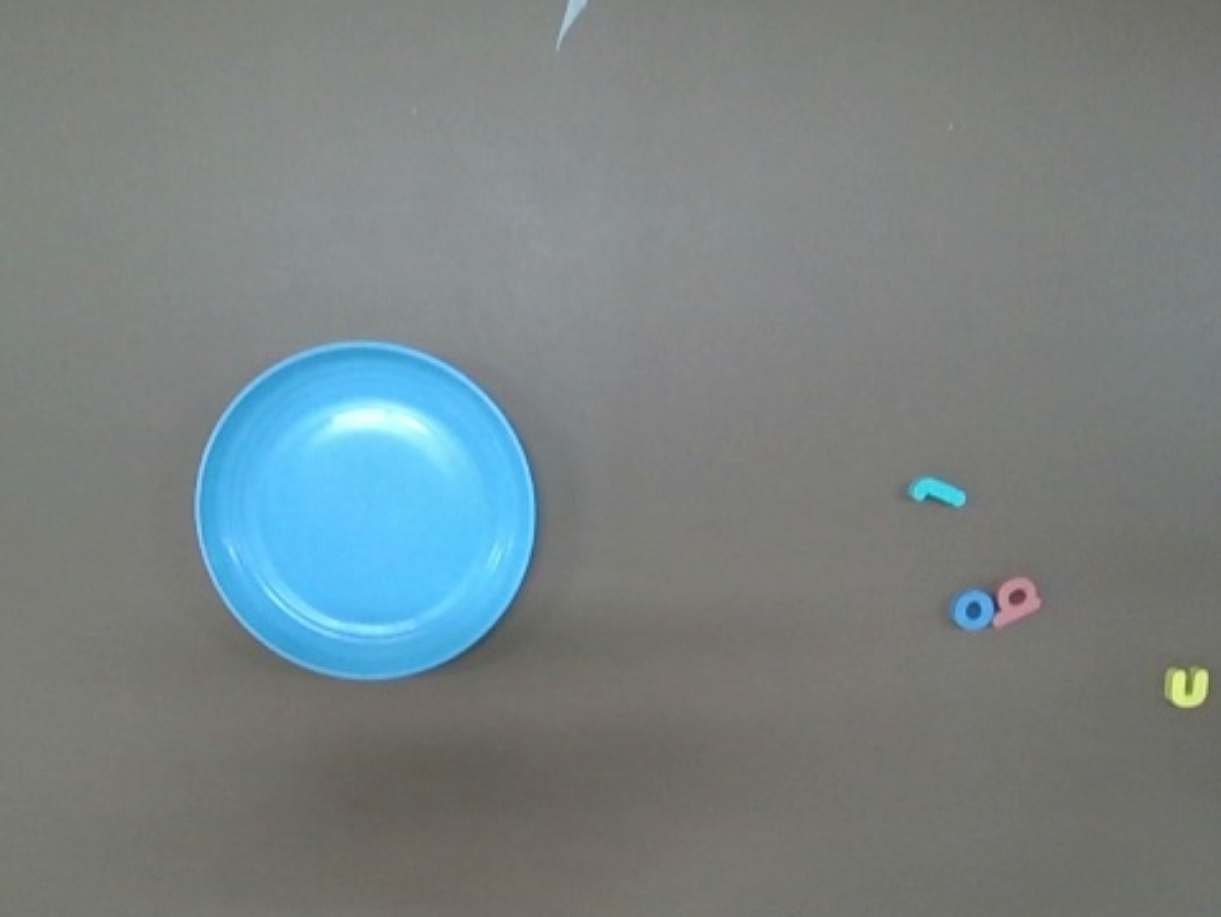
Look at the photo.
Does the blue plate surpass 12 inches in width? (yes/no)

no

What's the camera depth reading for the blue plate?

about 23.3 inches

